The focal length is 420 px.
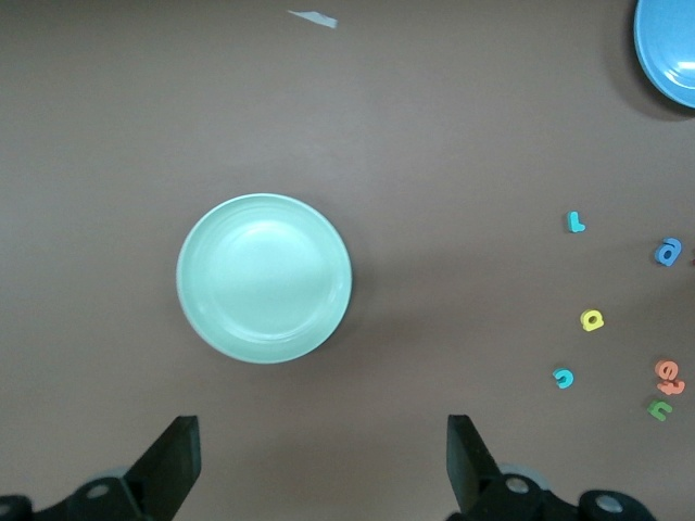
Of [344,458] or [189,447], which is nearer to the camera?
[189,447]

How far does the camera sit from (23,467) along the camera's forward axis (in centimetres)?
51.9

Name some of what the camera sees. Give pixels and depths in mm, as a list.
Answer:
- green plate [263,278]: 494 mm

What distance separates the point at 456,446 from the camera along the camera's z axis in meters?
0.135

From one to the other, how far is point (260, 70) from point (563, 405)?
560 mm

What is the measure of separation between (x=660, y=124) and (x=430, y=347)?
0.389 metres

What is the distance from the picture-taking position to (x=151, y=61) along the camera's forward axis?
46.3 cm

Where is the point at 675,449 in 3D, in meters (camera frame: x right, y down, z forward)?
(0.441, 0.251, 0.567)

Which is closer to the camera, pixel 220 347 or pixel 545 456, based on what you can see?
pixel 220 347

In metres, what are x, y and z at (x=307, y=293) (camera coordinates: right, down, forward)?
(-0.051, 0.034, 0.499)

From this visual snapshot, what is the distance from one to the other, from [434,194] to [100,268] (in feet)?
1.326

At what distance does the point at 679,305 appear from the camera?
0.539m

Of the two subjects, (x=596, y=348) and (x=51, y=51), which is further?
(x=596, y=348)

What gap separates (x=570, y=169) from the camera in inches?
19.92

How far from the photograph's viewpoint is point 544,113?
49.5cm

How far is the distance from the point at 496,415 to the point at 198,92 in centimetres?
53.6

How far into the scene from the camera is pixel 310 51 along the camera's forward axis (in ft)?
1.544

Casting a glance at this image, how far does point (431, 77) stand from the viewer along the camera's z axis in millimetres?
482
